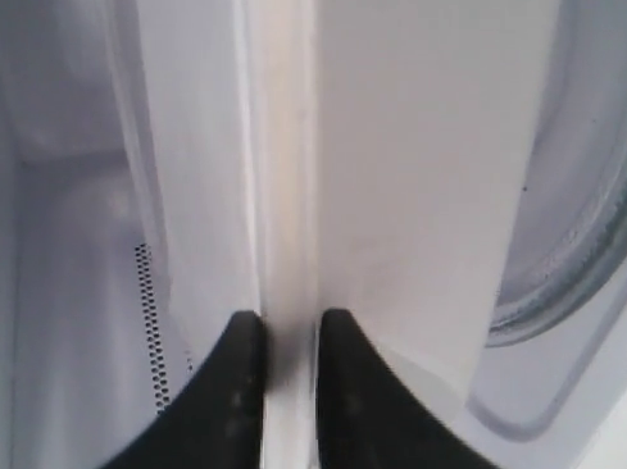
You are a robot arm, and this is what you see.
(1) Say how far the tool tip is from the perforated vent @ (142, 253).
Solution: 25.1 centimetres
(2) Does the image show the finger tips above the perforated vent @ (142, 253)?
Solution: no
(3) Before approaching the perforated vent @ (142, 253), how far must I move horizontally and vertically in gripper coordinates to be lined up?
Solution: 8.1 centimetres to the left / 8.7 centimetres down
